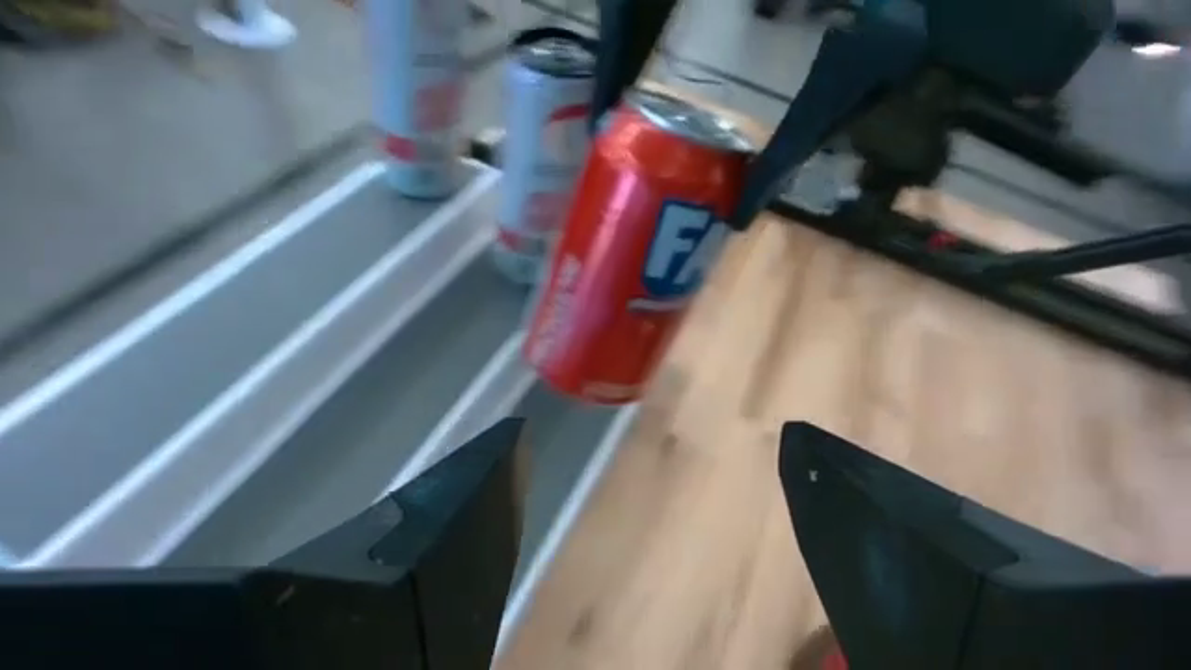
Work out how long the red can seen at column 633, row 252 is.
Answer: 4.9 inches.
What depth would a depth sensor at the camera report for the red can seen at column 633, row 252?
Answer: 8.6 inches.
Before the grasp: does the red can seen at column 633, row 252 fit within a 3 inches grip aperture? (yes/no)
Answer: Yes.
